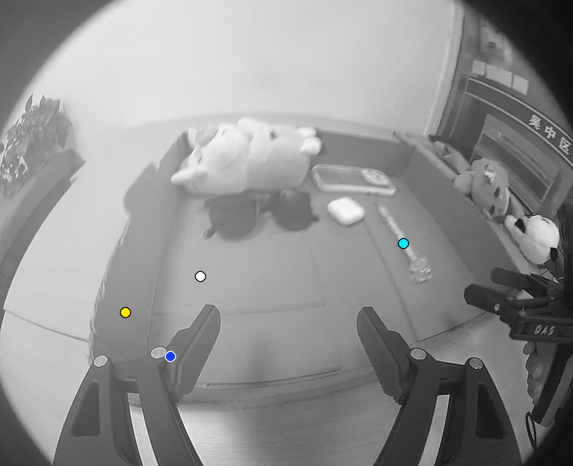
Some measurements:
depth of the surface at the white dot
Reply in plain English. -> About 8.2 inches.
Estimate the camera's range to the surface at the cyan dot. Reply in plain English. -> 10.6 inches from the camera.
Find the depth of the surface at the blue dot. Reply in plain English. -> Somewhere near 2.6 inches.
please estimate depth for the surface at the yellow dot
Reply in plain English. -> It's roughly 5.2 inches from the lens.
